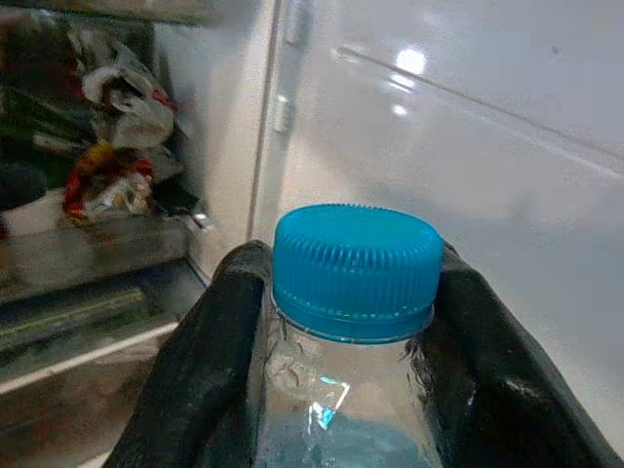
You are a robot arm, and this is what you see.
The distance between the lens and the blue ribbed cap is 6.1 centimetres.
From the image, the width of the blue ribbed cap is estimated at 2.9 centimetres.
